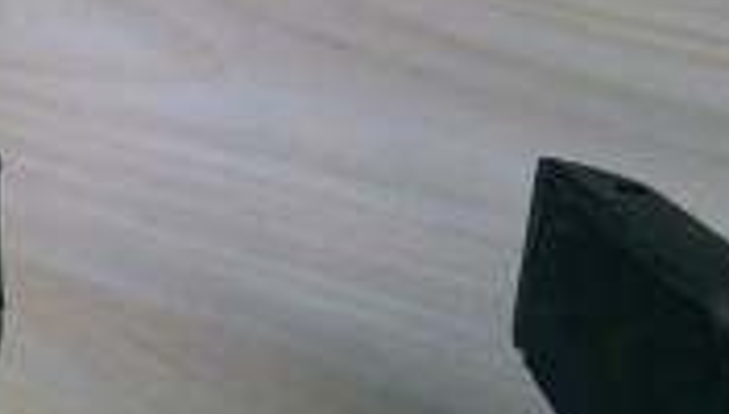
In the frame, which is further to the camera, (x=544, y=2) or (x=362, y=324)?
(x=544, y=2)

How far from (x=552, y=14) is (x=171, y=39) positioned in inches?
2.93

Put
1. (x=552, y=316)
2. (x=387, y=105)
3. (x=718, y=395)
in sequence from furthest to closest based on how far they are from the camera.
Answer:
(x=387, y=105) > (x=552, y=316) > (x=718, y=395)

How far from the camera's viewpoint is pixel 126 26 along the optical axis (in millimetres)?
186

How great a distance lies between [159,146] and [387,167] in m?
0.04

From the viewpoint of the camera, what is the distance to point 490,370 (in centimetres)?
15.1

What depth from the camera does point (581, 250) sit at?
97 mm

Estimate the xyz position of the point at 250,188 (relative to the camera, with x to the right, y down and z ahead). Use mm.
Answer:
(-21, -3, 168)

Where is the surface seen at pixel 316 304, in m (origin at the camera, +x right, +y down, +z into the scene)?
(-0.009, 0.017, 0.158)

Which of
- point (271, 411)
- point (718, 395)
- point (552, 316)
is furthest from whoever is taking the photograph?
point (271, 411)

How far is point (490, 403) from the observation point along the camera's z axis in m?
0.15

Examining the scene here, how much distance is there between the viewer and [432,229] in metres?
0.16

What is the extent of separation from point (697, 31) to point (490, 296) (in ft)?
0.20

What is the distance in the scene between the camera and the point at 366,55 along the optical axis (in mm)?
177

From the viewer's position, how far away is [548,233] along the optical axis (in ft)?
0.34

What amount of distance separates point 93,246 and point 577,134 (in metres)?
0.09

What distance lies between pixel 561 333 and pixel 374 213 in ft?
0.22

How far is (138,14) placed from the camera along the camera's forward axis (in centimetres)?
18.7

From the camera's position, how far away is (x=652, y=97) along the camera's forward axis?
0.17m

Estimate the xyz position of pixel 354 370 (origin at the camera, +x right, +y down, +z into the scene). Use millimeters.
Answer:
(-2, 27, 153)

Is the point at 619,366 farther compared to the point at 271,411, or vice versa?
the point at 271,411

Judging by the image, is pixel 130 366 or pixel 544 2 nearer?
pixel 130 366
